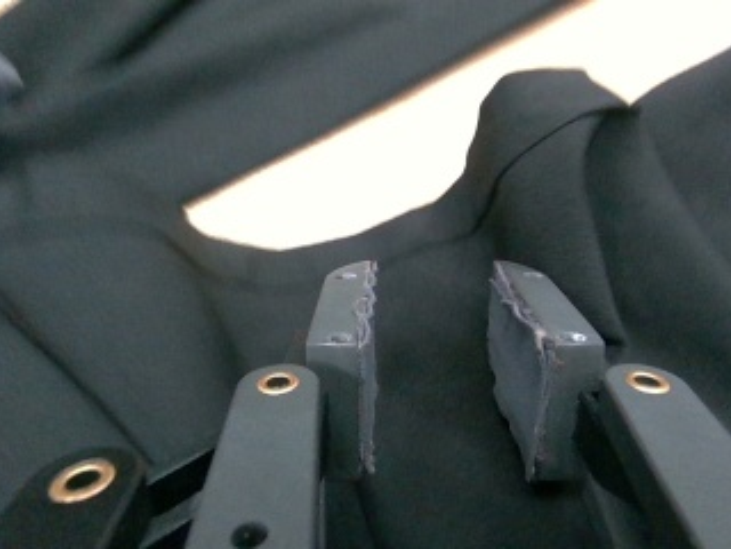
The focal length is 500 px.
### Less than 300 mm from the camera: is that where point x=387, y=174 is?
Yes.

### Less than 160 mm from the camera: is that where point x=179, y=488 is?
Yes.

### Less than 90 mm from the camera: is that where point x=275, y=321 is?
No.

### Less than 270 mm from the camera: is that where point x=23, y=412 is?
Yes.

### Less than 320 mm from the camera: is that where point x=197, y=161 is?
Yes.

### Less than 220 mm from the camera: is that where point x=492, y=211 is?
Yes.

